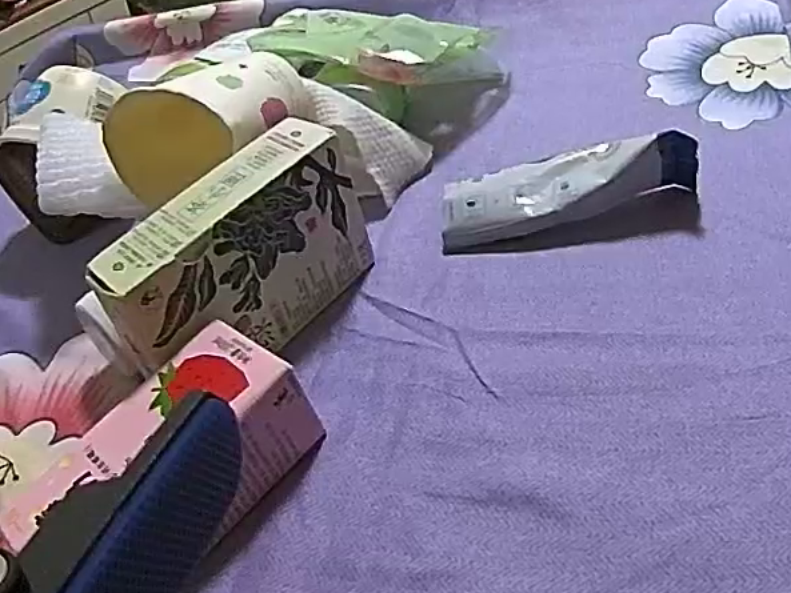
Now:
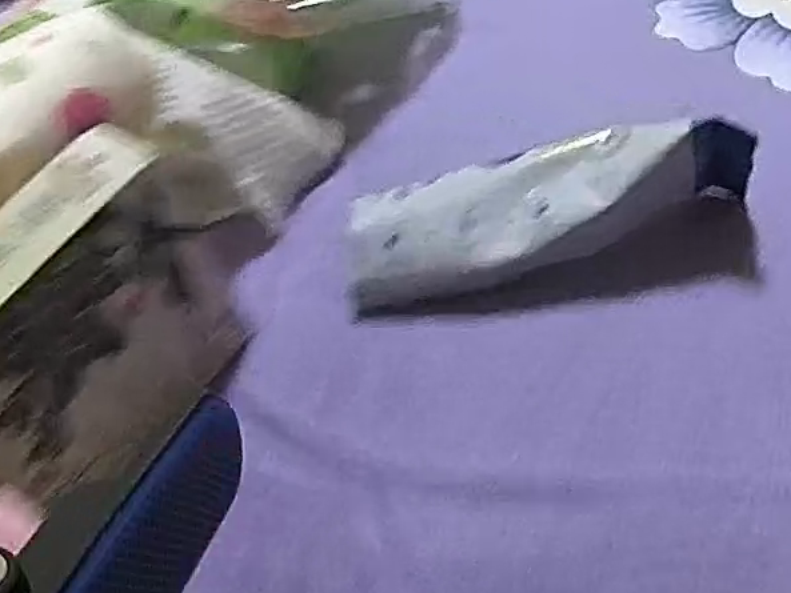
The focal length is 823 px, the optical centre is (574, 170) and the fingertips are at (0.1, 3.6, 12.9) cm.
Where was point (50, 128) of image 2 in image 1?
[257, 117]
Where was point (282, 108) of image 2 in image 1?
[396, 129]
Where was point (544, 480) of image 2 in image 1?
[561, 335]
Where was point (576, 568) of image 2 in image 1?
[578, 377]
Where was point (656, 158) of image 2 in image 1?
[636, 154]
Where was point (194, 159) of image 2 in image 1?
[350, 144]
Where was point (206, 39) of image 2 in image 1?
[341, 81]
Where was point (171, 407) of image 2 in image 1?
[321, 297]
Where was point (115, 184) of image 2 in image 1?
[313, 144]
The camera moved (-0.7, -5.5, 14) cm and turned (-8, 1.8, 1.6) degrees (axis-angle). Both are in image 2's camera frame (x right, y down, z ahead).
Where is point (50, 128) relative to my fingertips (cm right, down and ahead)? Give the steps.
Match in image 1: (257, 117)
Lens distortion: too large to triangulate
Depth by eye: about 19.5 cm
Right of the camera: about -14.6 cm
Down from the camera: about -1.2 cm
From the fingertips = (right, down, depth) - fingertips = (-14.6, -1.2, 19.5) - (0.1, 3.6, 12.9) = (-14.7, -4.8, 6.6) cm
Between the fingers? no
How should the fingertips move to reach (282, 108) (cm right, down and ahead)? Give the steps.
Match in image 1: (396, 129)
Lens distortion: small
Without the rotation = (396, 129) rotated by (8, -1.8, -1.6) degrees = (363, 17)
Parallax in y = 17 - 108 = -91 px
Pixels from centre = 17 - 170 = -153 px
Depth = (focal length * move down - pixels from centre * move ahead) / parallax = (823 * (-5.5) - (-153) * 14) / (-91) = (-4526.5 - (-2142)) / (-91) = -2384.5 / (-91) = 26.2 cm
Right of the camera: about -9.8 cm
Down from the camera: about -2.1 cm
From the fingertips = (right, down, depth) - fingertips = (-9.8, -2.1, 26.2) - (0.1, 3.6, 12.9) = (-9.9, -5.7, 13.3) cm
Between the fingers? no
